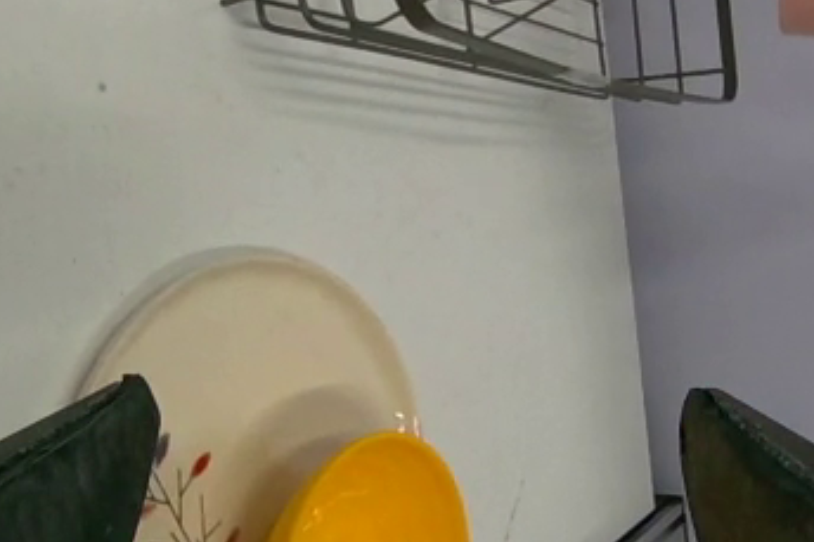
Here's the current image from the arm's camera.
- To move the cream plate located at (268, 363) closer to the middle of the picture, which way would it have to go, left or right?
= right
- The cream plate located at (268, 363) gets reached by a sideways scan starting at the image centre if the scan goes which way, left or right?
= left
